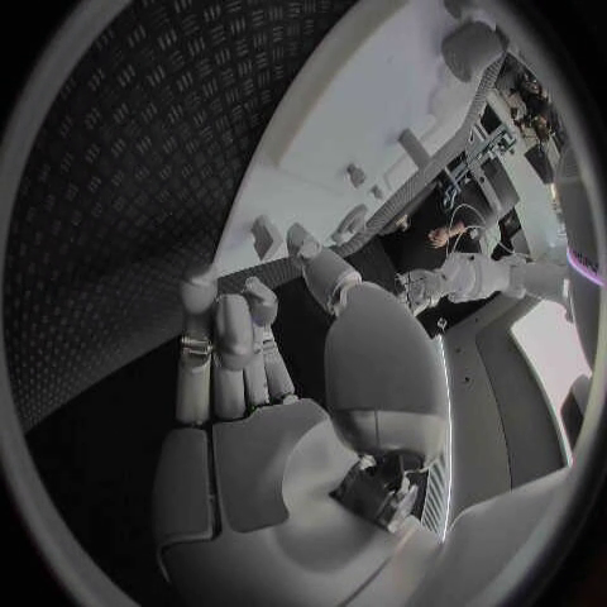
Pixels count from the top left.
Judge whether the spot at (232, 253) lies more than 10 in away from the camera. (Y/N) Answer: N
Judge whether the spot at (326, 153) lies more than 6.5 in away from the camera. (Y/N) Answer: N
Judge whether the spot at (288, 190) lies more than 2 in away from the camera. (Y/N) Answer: Y
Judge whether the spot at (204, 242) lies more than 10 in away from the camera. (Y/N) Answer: N
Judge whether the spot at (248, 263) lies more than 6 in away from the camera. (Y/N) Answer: Y
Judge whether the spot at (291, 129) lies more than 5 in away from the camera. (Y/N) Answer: N
